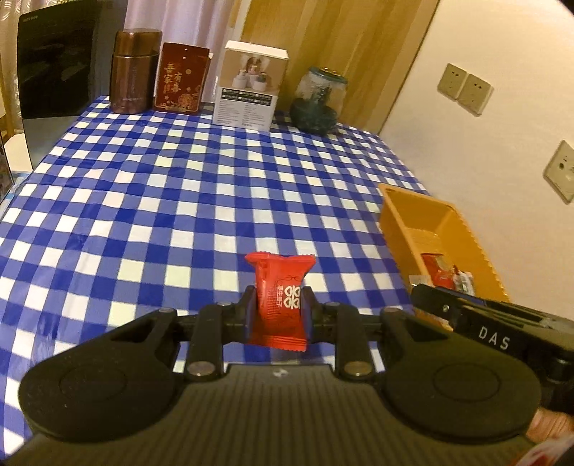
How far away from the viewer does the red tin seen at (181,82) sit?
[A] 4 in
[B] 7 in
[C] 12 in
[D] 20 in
D
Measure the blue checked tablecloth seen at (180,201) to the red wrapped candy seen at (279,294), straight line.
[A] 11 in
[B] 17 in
A
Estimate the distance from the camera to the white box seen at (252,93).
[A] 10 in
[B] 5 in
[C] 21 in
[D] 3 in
C
